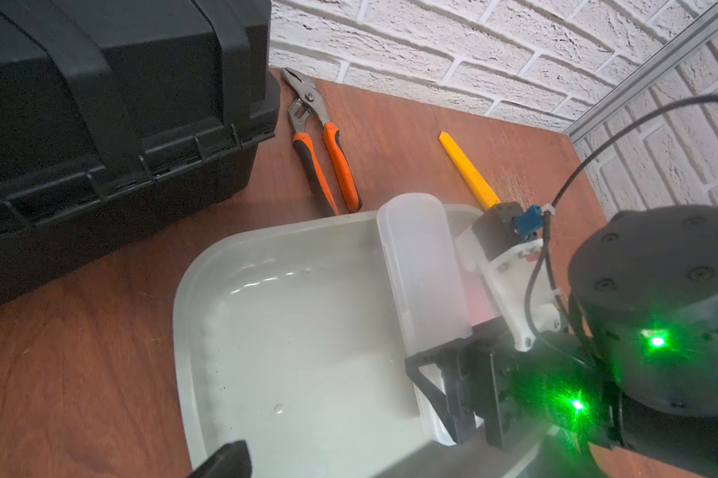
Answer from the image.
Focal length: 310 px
[request] After going 5 centimetres forward, am I still short of the black toolbox at [121, 89]?
[reply] yes
[request] distance left right from fingers to the black toolbox at [121, 89] (cm)? Number only. Use signs: + is right.
[reply] -13.2
